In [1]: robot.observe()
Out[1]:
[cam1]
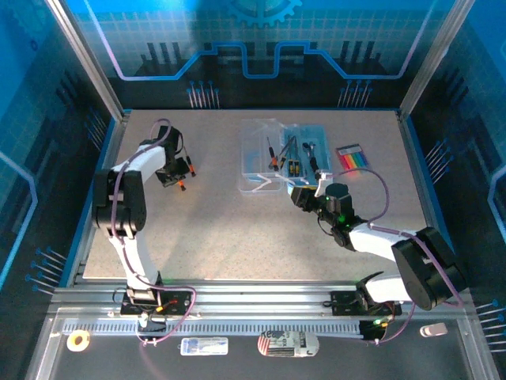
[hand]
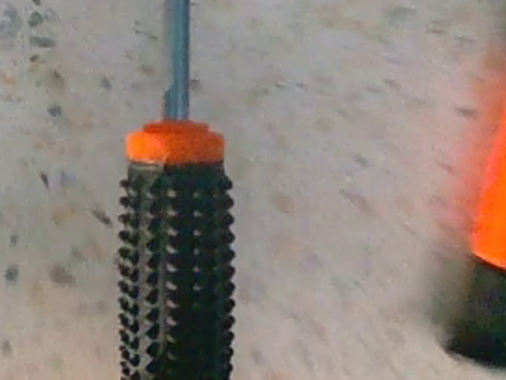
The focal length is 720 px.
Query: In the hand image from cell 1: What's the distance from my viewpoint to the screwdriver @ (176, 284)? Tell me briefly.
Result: Around 3.4 inches.
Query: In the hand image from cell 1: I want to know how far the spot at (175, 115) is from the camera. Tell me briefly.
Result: Approximately 4.2 inches.
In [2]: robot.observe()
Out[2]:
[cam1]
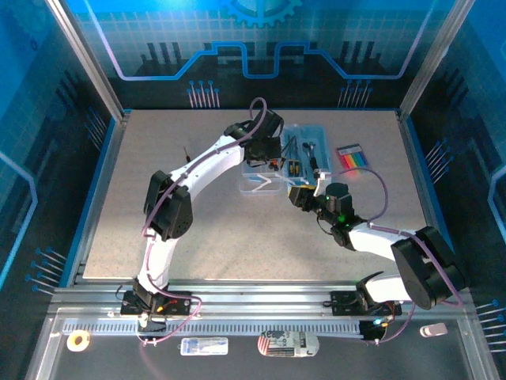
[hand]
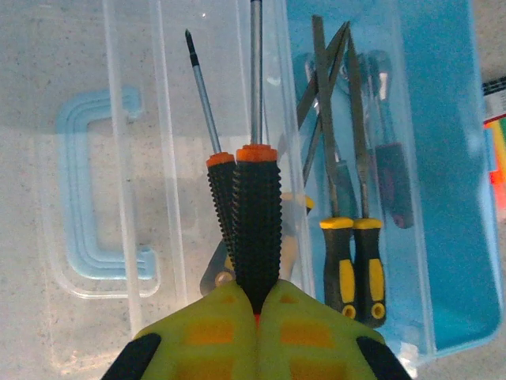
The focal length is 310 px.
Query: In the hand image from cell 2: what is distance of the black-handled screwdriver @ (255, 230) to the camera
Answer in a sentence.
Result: The black-handled screwdriver @ (255, 230) sits about 3.5 inches away.
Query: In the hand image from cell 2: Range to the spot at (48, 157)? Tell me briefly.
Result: 7.9 inches.
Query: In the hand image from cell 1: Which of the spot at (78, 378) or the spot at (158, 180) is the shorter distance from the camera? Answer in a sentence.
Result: The spot at (158, 180) is nearer.
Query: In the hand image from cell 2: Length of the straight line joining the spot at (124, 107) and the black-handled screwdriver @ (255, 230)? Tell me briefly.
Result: Somewhere around 6.7 inches.
